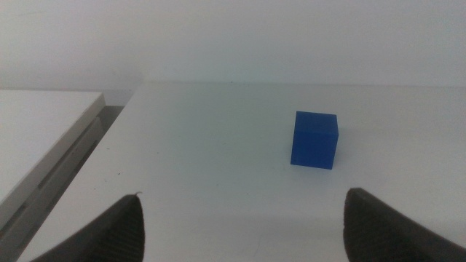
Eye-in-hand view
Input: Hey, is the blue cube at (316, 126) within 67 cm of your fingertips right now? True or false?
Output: true
